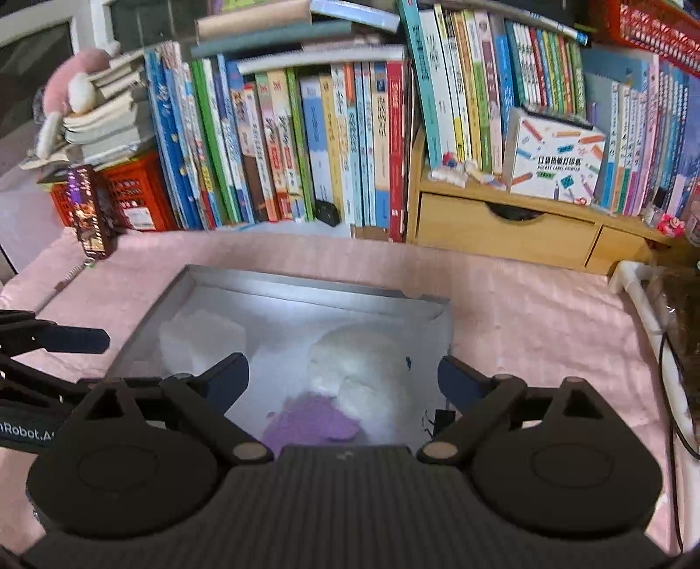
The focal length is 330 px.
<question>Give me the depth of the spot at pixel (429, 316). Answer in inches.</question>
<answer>About 11.9 in from the camera.</answer>
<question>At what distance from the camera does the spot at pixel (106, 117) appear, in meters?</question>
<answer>0.329 m.</answer>
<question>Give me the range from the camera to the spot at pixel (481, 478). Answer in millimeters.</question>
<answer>Roughly 47 mm.</answer>
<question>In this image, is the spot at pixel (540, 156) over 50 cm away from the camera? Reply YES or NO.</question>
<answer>NO</answer>
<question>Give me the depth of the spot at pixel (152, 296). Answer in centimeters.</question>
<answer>It's roughly 35.5 cm from the lens.</answer>
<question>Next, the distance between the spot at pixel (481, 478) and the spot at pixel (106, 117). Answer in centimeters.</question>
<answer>roughly 53.6 cm</answer>
